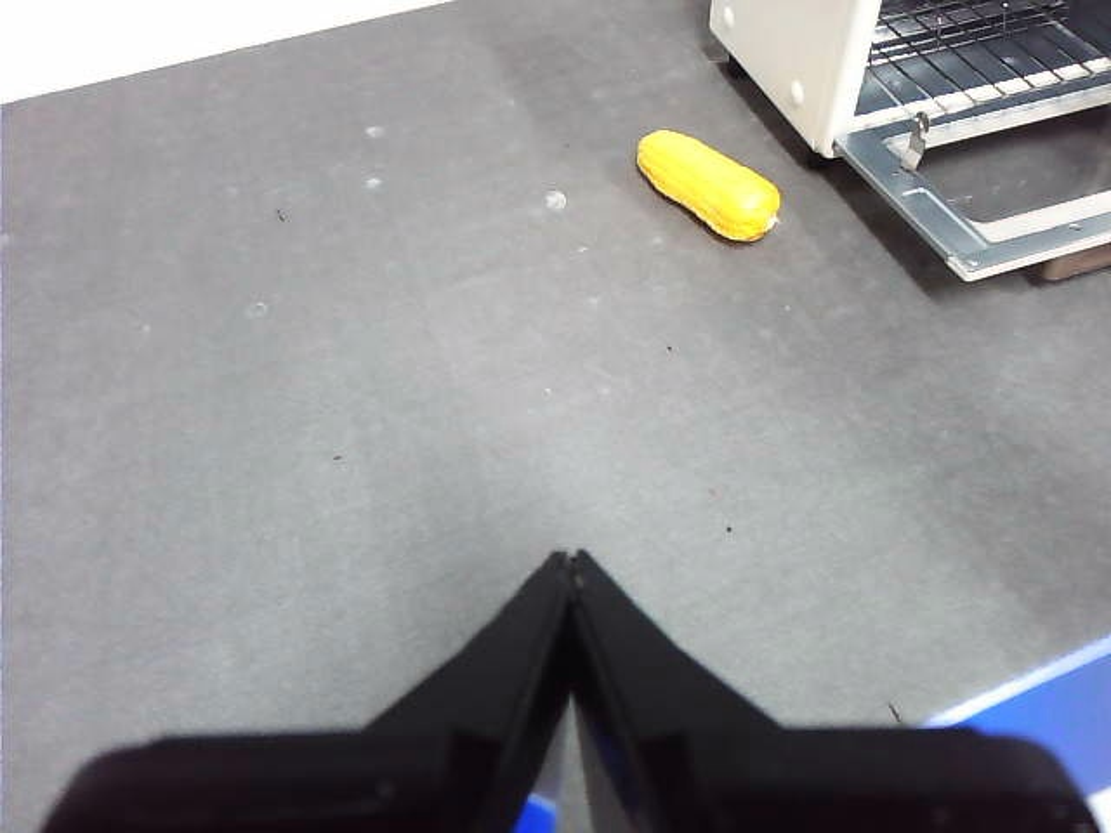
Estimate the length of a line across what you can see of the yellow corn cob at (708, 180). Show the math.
Real span ~ 4.3 cm
Opposite edges: (689, 209), (725, 156)
Span in the image = sqrt((725 - 689)**2 + (209 - 156)**2) = 64 px
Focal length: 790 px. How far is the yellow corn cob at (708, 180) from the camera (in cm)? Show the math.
Depth = focal length * real span / span in the image = 790 * 4.3 / 64 = 53.1 cm
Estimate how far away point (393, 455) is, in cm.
46.5
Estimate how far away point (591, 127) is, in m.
0.657
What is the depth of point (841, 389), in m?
0.475
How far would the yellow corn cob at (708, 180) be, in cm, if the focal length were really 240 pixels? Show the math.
Depth = focal length * real span / span in the image = 240 * 4.3 / 64 = 16.1 cm
